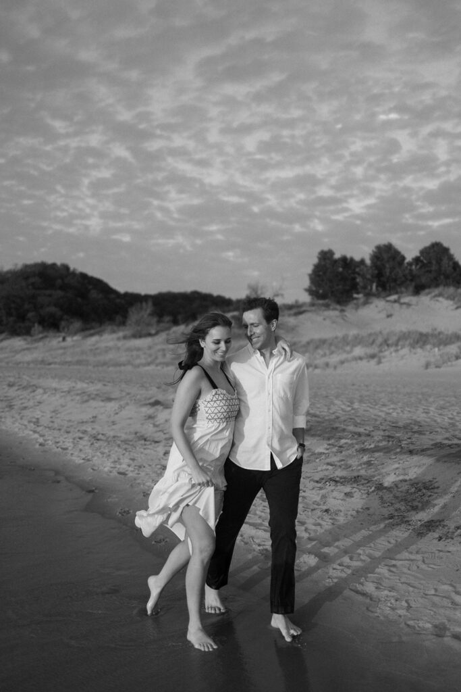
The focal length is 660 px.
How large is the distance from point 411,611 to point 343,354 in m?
21.3

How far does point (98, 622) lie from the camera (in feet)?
13.8

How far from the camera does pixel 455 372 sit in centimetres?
1867

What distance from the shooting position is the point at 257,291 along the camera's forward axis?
3781cm

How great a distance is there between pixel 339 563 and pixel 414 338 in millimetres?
19865

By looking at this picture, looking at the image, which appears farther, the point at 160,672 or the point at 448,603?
the point at 448,603

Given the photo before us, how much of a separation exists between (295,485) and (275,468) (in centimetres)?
15

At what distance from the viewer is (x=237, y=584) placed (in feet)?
16.1

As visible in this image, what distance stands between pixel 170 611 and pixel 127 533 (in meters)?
1.77

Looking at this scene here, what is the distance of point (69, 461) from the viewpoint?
9.33 metres

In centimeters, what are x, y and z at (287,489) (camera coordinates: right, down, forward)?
(34, 86, 395)

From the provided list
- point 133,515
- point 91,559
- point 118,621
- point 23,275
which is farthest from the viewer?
point 23,275

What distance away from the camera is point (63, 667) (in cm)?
362

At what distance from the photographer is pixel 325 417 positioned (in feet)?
36.2

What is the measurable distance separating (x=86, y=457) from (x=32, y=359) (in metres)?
26.9

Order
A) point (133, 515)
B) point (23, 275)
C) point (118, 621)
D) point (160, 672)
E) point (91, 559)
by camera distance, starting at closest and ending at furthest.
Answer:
point (160, 672)
point (118, 621)
point (91, 559)
point (133, 515)
point (23, 275)

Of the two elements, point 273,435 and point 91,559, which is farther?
point 91,559

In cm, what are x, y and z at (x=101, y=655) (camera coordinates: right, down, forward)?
(-73, 176, 375)

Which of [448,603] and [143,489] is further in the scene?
[143,489]

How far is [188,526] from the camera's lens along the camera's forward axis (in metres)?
3.92

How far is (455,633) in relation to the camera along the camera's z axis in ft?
12.9

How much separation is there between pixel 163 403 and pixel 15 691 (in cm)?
935

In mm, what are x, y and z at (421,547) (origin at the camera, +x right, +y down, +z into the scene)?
(1518, 1596, 5227)
